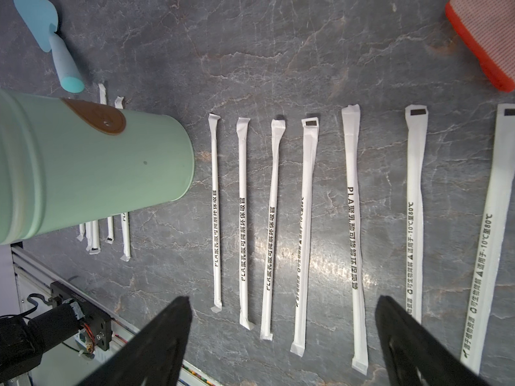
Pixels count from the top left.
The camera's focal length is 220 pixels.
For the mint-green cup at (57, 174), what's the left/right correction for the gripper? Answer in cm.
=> 15.9 left
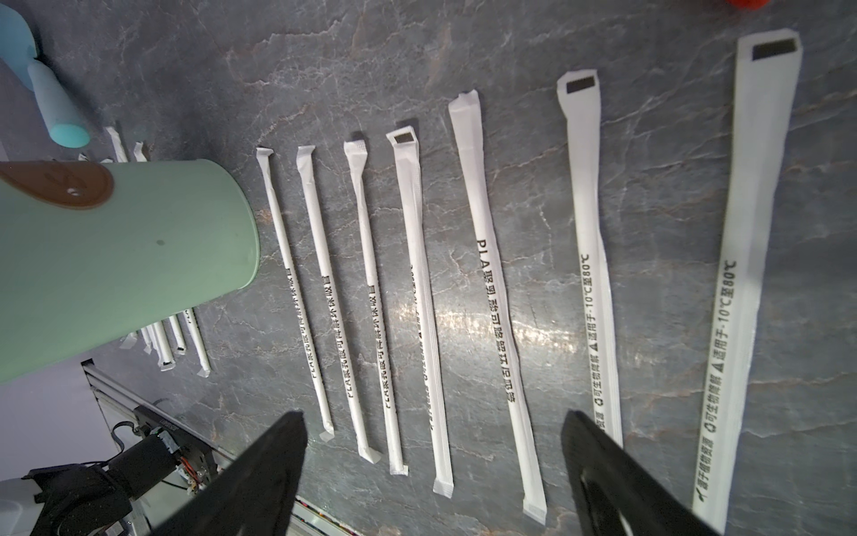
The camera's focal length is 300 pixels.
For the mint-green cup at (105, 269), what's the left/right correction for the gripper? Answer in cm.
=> 18.0 left
